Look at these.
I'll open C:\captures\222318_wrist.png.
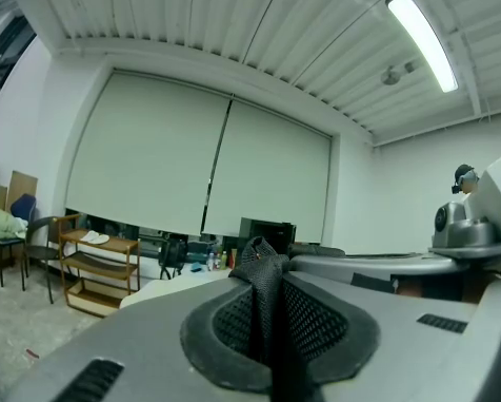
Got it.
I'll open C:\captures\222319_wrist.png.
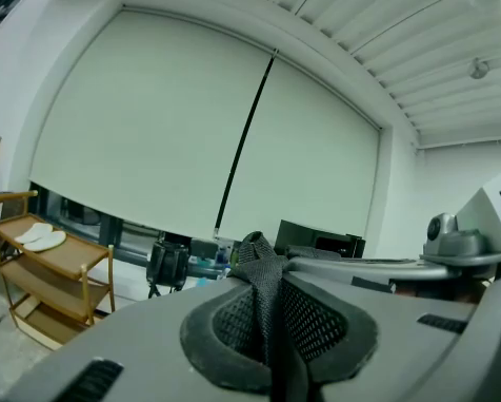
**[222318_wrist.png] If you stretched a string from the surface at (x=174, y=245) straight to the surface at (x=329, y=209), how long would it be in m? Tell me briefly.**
Roughly 2.10 metres in a straight line.

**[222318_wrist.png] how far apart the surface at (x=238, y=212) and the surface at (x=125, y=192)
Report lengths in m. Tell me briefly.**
I get 1.27 metres.

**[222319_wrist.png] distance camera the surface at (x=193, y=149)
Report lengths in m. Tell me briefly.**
That's 1.08 metres.

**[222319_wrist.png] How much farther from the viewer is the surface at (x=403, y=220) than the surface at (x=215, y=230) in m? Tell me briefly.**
Looks like 0.50 metres.

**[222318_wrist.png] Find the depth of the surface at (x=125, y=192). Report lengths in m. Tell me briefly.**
Close to 1.52 metres.

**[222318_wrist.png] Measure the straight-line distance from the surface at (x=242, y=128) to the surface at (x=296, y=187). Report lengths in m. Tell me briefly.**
I'd say 1.07 metres.

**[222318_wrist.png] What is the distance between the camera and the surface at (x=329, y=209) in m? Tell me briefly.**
The camera is 2.22 metres from the surface at (x=329, y=209).

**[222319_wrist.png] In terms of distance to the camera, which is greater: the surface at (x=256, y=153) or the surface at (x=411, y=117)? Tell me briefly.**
The surface at (x=411, y=117) is further away.

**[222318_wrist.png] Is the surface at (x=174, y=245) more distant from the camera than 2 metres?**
No

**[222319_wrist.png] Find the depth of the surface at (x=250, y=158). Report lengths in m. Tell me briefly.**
The surface at (x=250, y=158) sits about 1.20 metres away.

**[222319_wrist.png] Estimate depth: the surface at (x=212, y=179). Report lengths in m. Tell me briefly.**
That's 1.13 metres.

